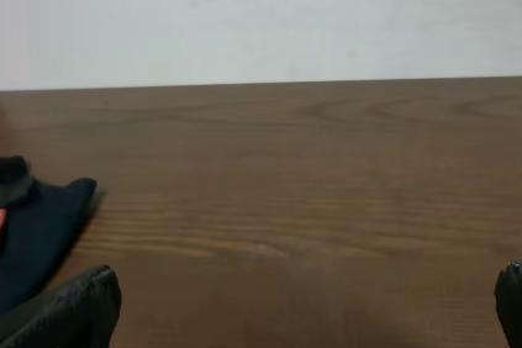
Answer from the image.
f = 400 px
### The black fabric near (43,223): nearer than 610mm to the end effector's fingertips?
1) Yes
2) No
1

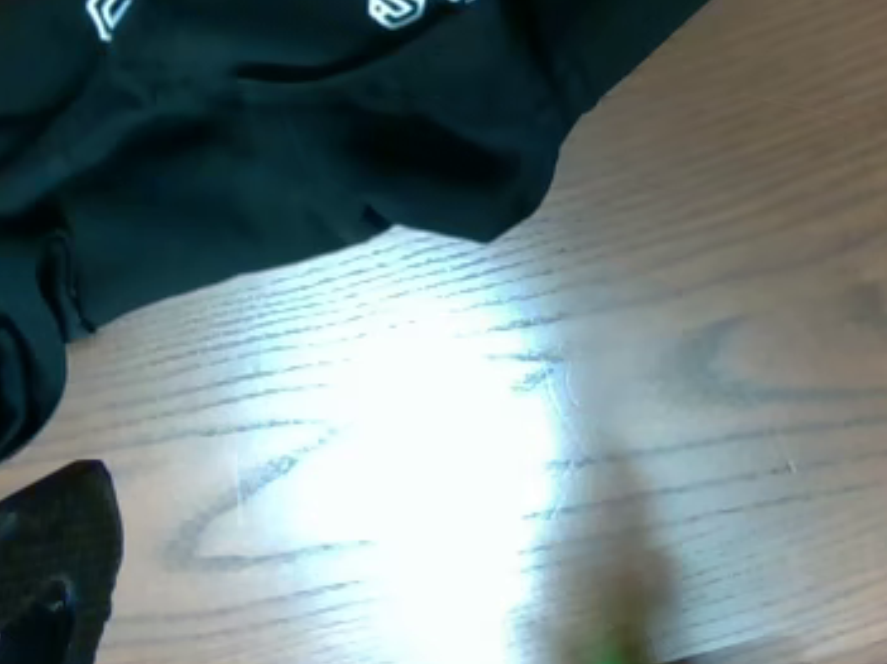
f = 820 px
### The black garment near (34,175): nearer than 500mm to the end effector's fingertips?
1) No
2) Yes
2

